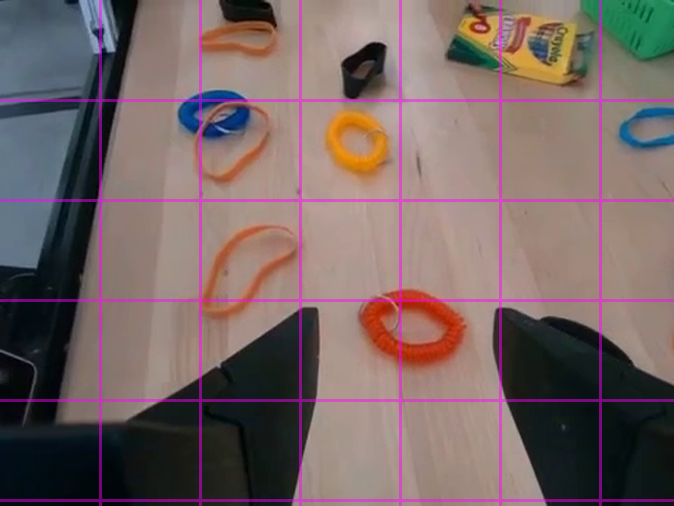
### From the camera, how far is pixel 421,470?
Around 8.9 inches

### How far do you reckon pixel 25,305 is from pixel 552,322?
Around 12.2 inches

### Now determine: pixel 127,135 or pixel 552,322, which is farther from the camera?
Pixel 127,135

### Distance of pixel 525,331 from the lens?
Around 3.5 inches

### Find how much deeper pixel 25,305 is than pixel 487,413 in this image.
Around 2.1 inches

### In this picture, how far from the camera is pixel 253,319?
Around 10.9 inches

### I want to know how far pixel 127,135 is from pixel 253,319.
Around 7.8 inches

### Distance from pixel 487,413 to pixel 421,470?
Around 1.8 inches

